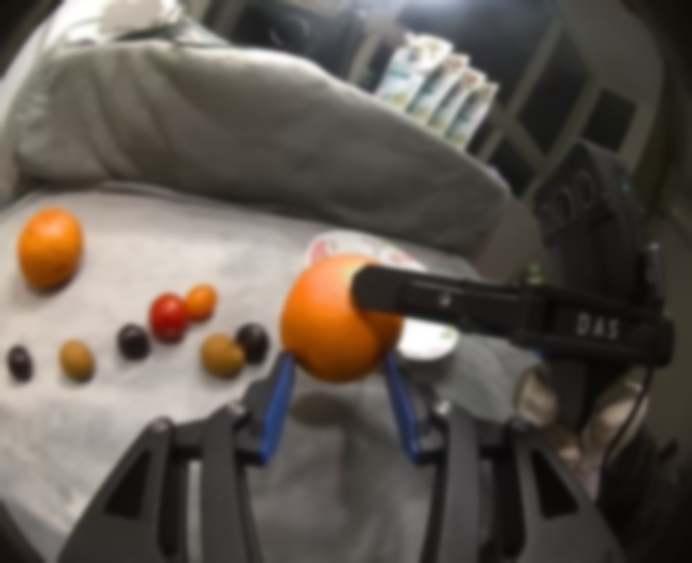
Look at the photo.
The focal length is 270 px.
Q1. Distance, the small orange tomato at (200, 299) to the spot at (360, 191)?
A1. Just about 26.2 cm.

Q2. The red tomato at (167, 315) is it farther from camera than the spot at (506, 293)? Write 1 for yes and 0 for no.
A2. 1

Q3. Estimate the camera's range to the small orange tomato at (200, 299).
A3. The depth is 17.8 cm.

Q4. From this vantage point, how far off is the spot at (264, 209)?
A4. Looks like 33.1 cm.

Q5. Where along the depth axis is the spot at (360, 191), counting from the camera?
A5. The depth is 35.3 cm.

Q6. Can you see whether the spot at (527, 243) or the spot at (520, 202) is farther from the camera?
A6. I'd go with the spot at (520, 202).

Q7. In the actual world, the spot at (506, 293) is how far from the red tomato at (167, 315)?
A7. roughly 18.6 cm

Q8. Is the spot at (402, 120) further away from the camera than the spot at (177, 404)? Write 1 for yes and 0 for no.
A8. 1

